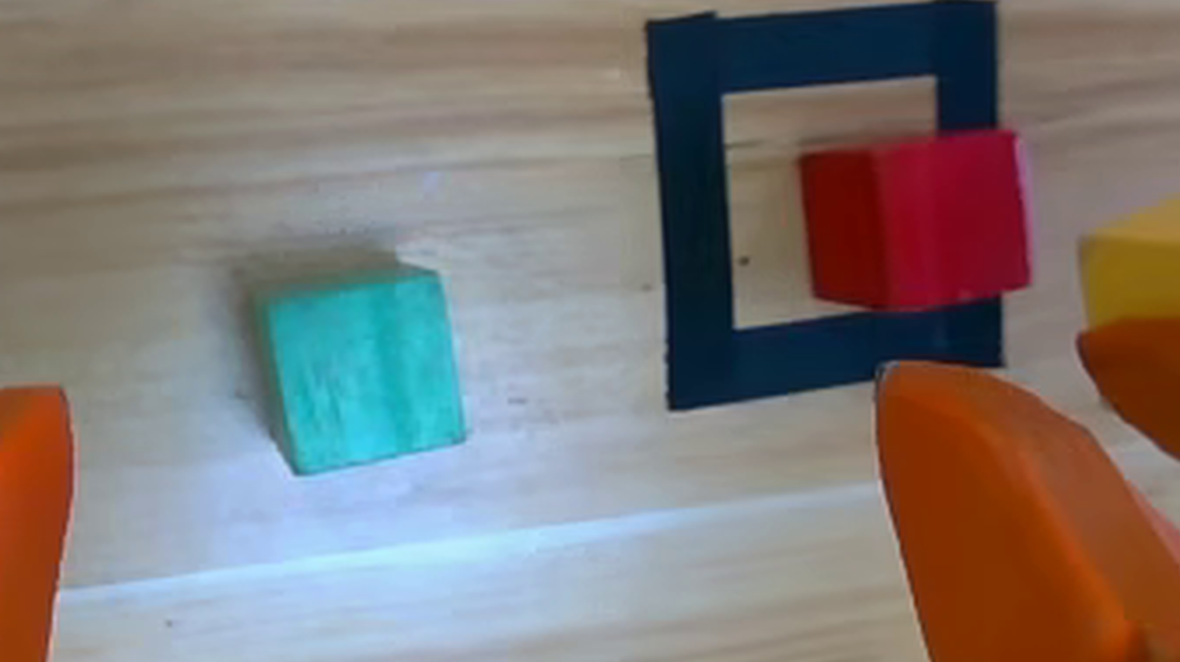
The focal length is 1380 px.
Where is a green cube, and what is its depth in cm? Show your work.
Location: (358, 373)
Edges: (345, 280), (378, 459)
Span in the image = √((378 - 345)² + (459 - 280)²) = 182 px
Physical span ≈ 4.1 cm
Distance from the camera = focal length · physical span / span in the image = 1380 · 4.1 / 182 = 31.1 cm
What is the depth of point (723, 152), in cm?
36.6
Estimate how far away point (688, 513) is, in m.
0.376
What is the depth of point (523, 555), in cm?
36.8
